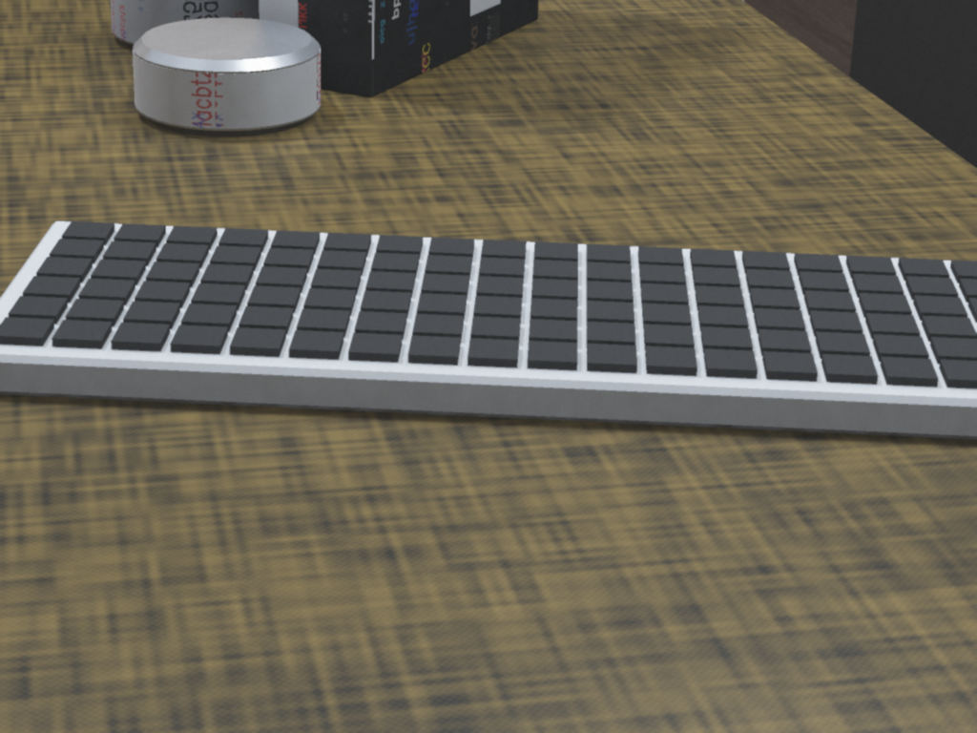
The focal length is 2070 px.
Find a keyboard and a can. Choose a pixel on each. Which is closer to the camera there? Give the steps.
Keyboard: at (495, 329), depth ≈ 67.8 cm
Can: at (227, 76), depth ≈ 90.6 cm
Comparison: 67.8 < 90.6
Closer to the camera: keyboard
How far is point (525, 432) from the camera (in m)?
0.646
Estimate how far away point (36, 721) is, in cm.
48.9
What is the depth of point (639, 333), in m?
0.687
